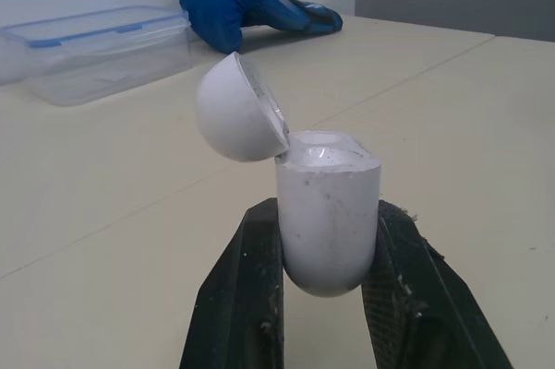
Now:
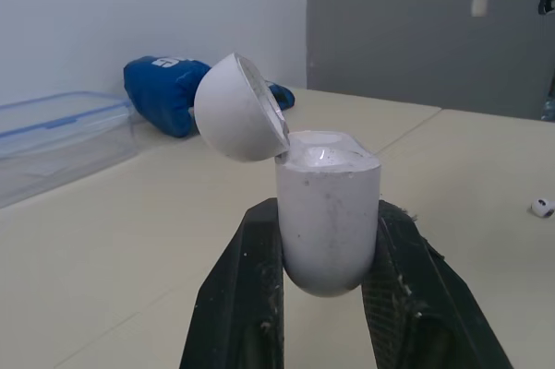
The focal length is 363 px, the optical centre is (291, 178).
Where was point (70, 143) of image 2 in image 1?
[136, 49]
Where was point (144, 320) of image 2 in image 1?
[212, 181]
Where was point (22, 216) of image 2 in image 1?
[100, 108]
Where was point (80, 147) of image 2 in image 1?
[144, 53]
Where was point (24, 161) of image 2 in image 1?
[98, 62]
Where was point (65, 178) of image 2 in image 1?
[131, 82]
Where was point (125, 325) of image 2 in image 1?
[197, 183]
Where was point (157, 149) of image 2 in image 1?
[211, 62]
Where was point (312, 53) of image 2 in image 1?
out of view
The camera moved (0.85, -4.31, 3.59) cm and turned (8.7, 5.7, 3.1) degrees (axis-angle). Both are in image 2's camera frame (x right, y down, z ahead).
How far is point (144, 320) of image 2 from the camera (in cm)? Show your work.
Match in image 1: (212, 181)
Lens distortion: small
With the camera's turn undone = (212, 181) rotated by (-8.7, -5.7, -3.1) degrees = (174, 243)
Disparity in y = 243 - 320 = -77 px
Pixels from centre = 243 - 178 = 65 px
Depth = (focal length * move down - pixels from centre * move ahead) / disparity = (363 * (-4.31) - 65 * 3.59) / (-77) = (-1564.53 - 233.35) / (-77) = -1797.88 / (-77) = 23.3 cm
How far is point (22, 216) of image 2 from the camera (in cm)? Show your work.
Match in image 1: (100, 108)
Lens distortion: small
With the camera's turn undone = (100, 108) rotated by (-8.7, -5.7, -3.1) degrees = (52, 173)
Disparity in y = 173 - 216 = -43 px
Pixels from centre = 173 - 178 = -5 px
Depth = (focal length * move down - pixels from centre * move ahead) / disparity = (363 * (-4.31) - (-5) * 3.59) / (-43) = (-1564.53 - (-17.95)) / (-43) = -1546.58 / (-43) = 36.0 cm
